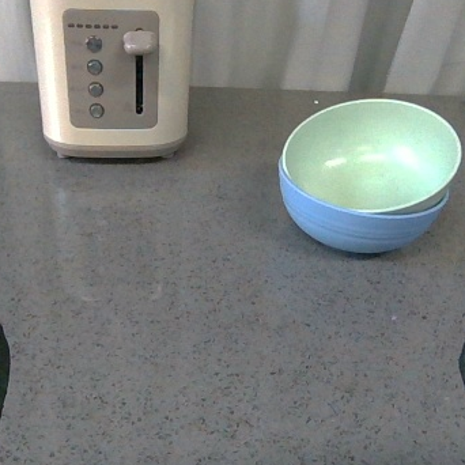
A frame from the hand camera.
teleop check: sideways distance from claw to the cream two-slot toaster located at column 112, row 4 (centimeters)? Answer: 7 centimeters left
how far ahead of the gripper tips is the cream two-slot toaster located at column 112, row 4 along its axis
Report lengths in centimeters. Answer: 42 centimeters
